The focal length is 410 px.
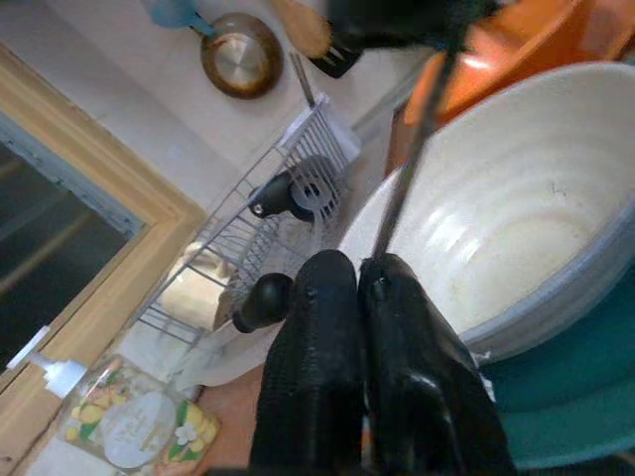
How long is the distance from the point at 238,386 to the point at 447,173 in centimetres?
30.5

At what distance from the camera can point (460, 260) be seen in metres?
0.238

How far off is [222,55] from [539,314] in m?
0.692

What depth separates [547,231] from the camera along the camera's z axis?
203mm

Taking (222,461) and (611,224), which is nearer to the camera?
(611,224)

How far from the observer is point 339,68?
0.692m

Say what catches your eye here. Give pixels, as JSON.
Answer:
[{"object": "silver utensil", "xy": [400, 192]}]

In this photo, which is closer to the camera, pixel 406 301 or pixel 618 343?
pixel 406 301

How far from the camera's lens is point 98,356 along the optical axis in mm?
485

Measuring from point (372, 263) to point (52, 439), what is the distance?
18.83 inches

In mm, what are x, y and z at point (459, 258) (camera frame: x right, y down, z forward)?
(82, 11, 239)

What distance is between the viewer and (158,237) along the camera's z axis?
660 mm

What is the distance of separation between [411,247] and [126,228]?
0.581 meters

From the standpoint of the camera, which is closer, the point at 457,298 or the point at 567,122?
the point at 567,122

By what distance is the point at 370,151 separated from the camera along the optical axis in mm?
595

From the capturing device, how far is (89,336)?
48.9 centimetres

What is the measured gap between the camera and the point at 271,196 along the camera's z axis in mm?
590

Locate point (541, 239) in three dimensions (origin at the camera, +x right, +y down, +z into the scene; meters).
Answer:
(0.112, 0.000, 0.204)
